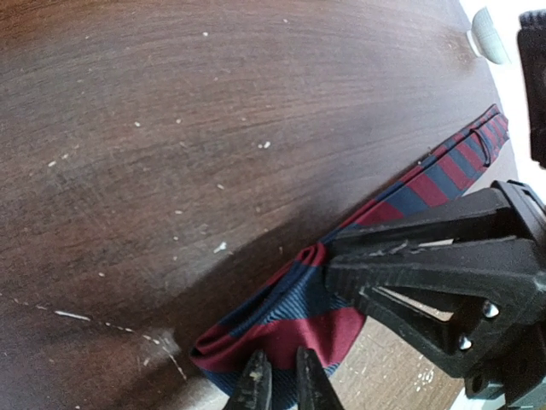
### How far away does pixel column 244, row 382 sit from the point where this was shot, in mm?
69 mm

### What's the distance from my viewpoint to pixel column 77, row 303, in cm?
7.6 cm

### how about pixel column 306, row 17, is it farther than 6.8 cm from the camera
yes

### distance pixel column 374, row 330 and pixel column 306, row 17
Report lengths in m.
0.191 m

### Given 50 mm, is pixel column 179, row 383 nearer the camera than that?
no

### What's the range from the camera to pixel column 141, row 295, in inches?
3.5 in

